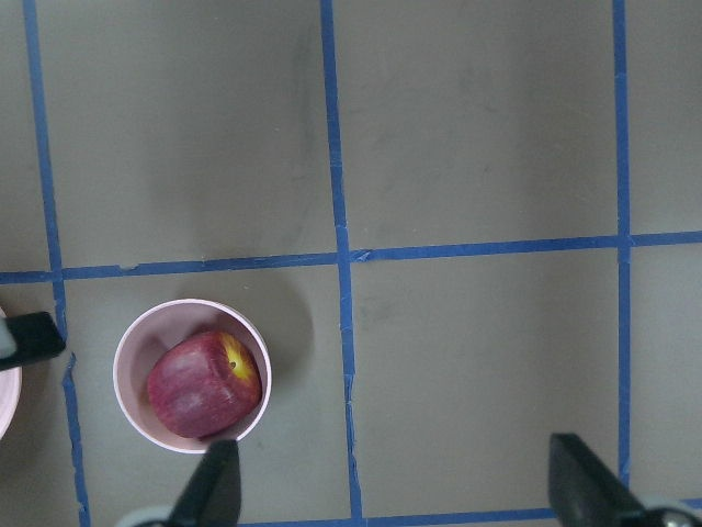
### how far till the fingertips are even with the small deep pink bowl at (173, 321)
25.1 cm.

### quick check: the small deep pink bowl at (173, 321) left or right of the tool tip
Left.

